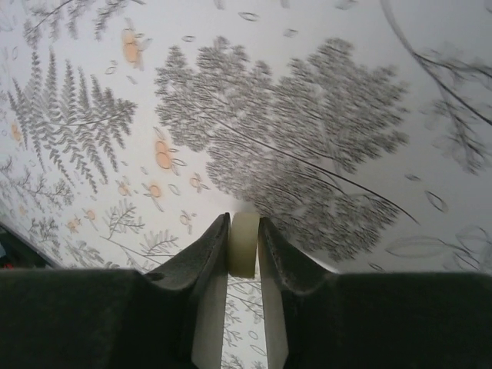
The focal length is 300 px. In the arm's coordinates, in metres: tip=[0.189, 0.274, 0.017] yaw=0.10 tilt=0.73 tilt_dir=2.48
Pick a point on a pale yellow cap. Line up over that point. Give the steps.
Pale yellow cap: pixel (244, 244)
Going straight down, the gripper lands at: (250, 217)
Error right in the picture ≈ 0.010 m
Error up in the picture ≈ -0.002 m
Picture right, in the arm's axes = (cos(yaw), sin(yaw)) = (cos(0.10), sin(0.10)) = (0.995, 0.100)
Picture up, in the arm's axes = (-sin(yaw), cos(yaw)) = (-0.100, 0.995)
Move = error right × picture right + error up × picture up = 0.010 × (0.995, 0.100) + (-0.002) × (-0.100, 0.995) = (0.010, -0.001) m
Goal = tip + move = (0.189, 0.274) + (0.010, -0.001) = (0.199, 0.273) m
Distance to move = √(0.010² + (-0.001)²) = 0.010 m
Lined up to begin with (within 0.02 m)? 0.010 < 0.02, so yes
